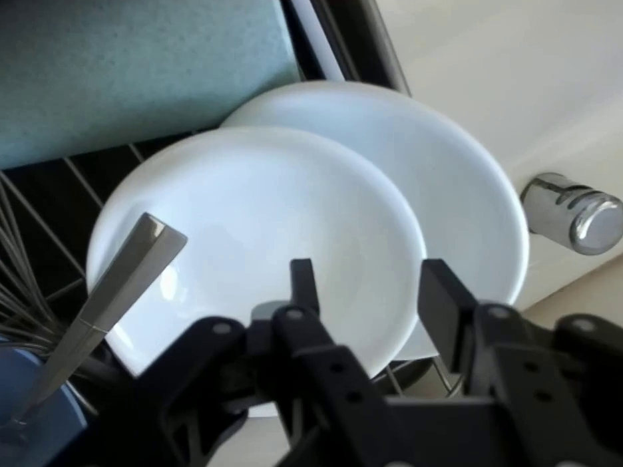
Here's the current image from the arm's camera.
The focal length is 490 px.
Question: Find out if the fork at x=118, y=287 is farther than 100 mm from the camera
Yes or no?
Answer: Yes.

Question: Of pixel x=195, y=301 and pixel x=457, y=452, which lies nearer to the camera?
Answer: Pixel x=457, y=452, it seems.

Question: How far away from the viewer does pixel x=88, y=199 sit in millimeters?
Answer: It's 253 mm away.

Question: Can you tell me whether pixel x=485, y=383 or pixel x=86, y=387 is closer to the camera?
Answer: Pretty sure it's pixel x=485, y=383.

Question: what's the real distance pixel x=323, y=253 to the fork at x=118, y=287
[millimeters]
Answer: ~83 mm

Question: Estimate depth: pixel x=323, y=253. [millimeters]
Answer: Looks like 203 mm.

